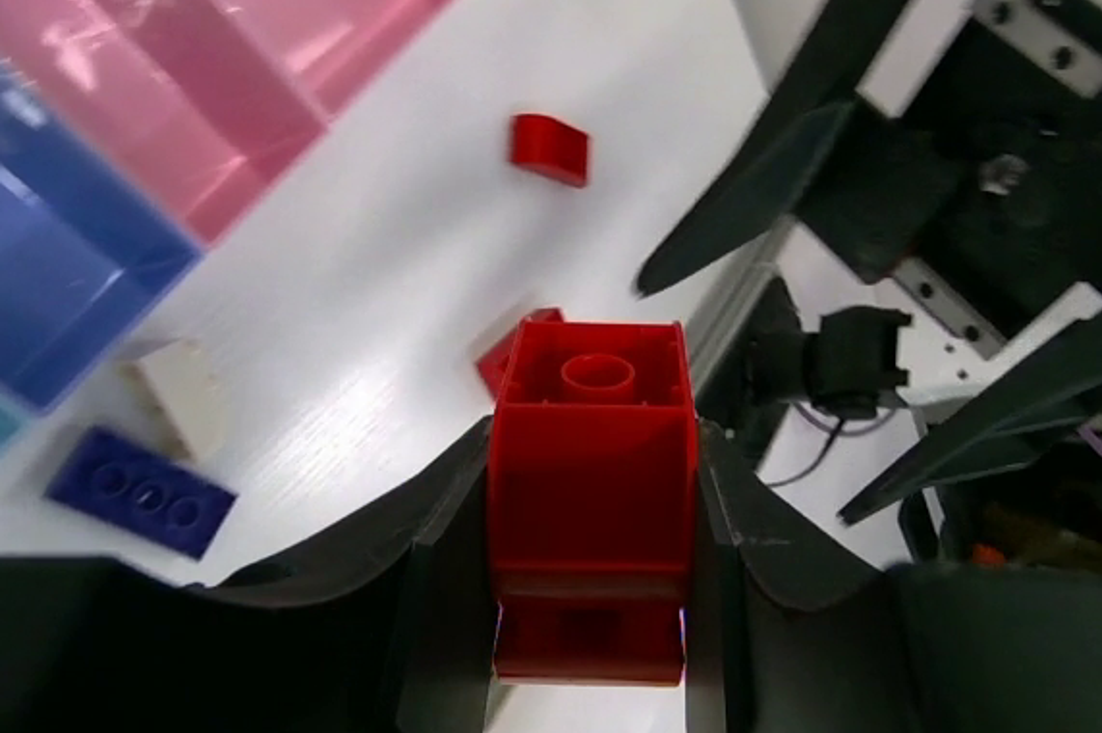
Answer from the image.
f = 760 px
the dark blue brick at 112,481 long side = 6.4 cm
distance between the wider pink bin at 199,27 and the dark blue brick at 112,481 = 17.8 cm
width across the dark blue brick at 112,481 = 3.0 cm
